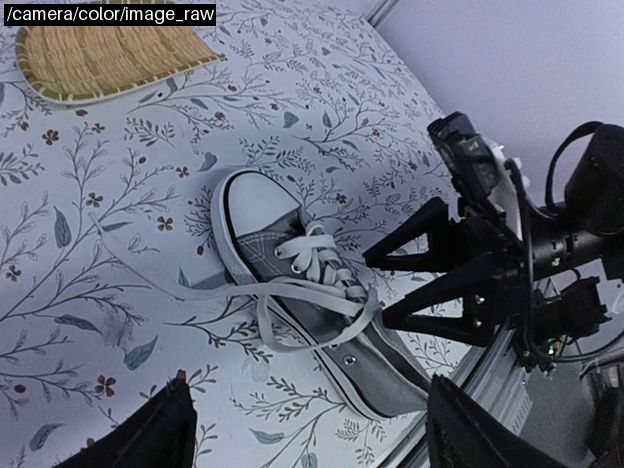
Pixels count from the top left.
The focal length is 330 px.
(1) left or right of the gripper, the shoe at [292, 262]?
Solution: Should be left.
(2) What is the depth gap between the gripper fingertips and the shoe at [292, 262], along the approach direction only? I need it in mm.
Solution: 141 millimetres.
